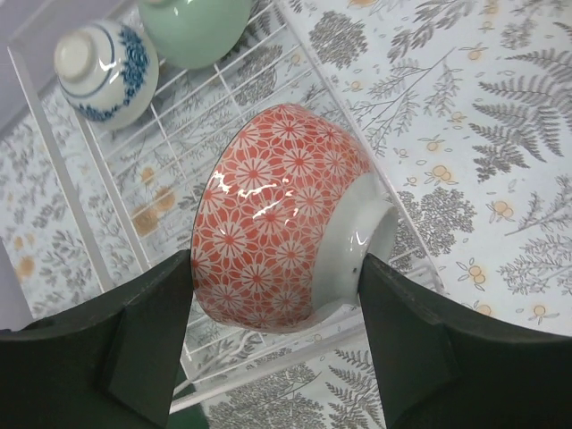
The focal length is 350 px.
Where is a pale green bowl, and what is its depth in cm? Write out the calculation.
Location: (193, 33)
Edge pixels: (147, 34), (240, 34)
Span in the image = 240 - 147 = 93 px
True span ≈ 8.8 cm
Distance from the camera = focal length · true span / span in the image = 350 · 8.8 / 93 = 33.1 cm
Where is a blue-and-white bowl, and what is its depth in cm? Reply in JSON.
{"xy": [105, 63], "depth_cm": 33.8}
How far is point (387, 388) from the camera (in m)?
0.108
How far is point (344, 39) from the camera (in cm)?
35.3
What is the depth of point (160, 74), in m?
0.420
